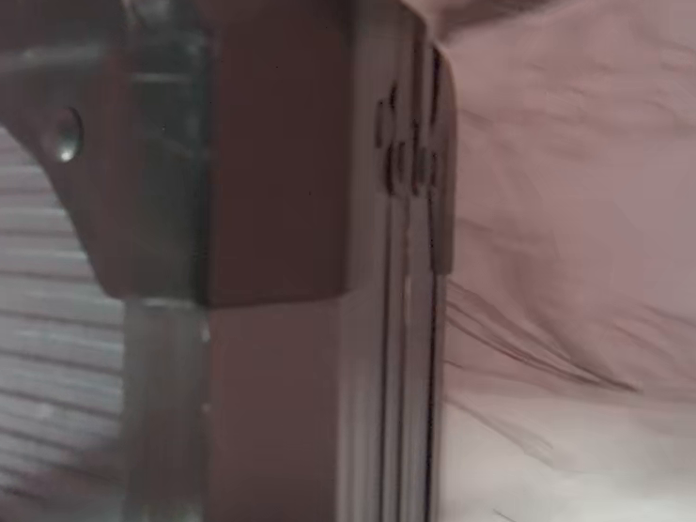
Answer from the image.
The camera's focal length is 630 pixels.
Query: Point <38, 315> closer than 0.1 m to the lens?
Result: Yes
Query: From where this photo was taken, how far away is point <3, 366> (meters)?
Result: 0.07 m
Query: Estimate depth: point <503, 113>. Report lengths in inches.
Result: 6 in
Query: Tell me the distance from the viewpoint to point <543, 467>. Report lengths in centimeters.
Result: 15 cm
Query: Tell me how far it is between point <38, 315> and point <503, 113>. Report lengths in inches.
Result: 4 in
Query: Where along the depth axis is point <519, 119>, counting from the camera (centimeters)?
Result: 15 cm
